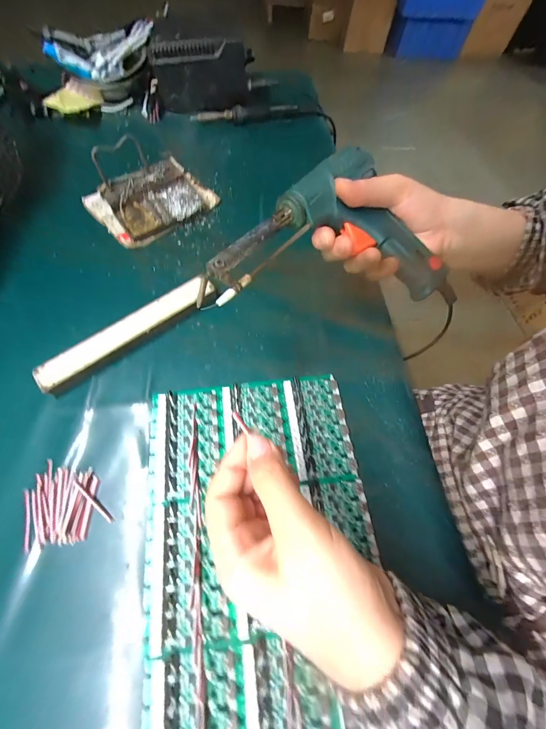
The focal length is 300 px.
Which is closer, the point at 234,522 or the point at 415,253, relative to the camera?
the point at 234,522

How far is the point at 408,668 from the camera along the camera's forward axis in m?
0.115

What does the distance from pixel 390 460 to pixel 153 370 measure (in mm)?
255

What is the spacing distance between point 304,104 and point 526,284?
0.460 m

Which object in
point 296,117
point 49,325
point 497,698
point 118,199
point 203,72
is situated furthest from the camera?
point 296,117

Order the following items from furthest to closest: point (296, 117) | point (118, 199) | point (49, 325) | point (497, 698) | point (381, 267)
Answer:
1. point (296, 117)
2. point (118, 199)
3. point (49, 325)
4. point (381, 267)
5. point (497, 698)

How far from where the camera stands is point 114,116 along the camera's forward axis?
1.634 ft

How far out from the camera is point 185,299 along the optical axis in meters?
0.334

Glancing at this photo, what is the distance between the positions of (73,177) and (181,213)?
0.212 m

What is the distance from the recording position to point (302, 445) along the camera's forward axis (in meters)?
0.281

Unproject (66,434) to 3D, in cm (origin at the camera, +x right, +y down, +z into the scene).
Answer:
(-19.7, 6.7, 28.4)

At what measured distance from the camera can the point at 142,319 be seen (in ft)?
1.052

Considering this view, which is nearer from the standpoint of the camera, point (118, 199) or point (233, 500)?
point (233, 500)

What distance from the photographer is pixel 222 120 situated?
48.6 centimetres

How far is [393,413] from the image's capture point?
30.3cm

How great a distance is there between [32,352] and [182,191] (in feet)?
0.925

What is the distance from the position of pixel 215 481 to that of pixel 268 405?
12.9cm

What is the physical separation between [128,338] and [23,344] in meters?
0.112

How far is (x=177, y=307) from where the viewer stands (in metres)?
0.330

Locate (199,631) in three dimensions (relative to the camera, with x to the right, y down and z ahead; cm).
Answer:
(-5.5, 20.0, 22.1)

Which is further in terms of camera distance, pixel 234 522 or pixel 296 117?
pixel 296 117

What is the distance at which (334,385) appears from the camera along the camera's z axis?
31.4 centimetres

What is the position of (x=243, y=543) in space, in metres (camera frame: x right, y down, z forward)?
(-0.015, 0.093, 0.153)
